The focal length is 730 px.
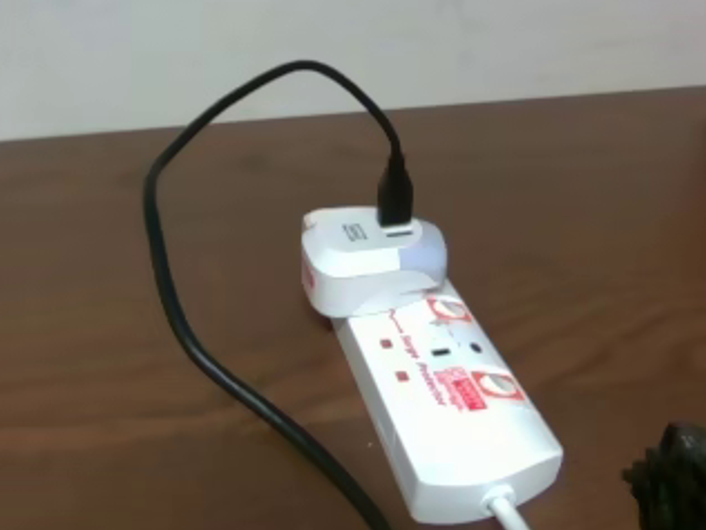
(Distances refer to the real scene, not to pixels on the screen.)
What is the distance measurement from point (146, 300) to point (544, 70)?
1.448 ft

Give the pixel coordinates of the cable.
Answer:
[197, 354]

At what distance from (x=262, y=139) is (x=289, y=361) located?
0.876 feet

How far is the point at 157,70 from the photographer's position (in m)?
0.57

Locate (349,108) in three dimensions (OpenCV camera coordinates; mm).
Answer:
(-5, -136, 630)

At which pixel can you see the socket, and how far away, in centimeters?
(454, 403), 30.4 centimeters

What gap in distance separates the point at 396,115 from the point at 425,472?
41.5 cm

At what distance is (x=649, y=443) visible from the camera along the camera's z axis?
0.33 m

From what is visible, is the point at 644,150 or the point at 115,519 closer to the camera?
the point at 115,519

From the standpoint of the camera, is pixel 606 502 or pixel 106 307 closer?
pixel 606 502

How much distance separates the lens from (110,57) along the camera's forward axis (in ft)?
1.81

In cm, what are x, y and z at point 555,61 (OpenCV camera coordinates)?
(17.8, -18.2, 66.2)

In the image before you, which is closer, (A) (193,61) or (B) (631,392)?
(B) (631,392)

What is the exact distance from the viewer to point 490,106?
0.66 meters

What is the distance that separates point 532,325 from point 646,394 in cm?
6.4

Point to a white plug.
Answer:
(354, 258)

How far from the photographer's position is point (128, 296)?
389mm

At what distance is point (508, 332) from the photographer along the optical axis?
38.9cm

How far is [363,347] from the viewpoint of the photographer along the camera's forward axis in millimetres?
332

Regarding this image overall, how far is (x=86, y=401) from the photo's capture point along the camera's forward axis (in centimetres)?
32.4
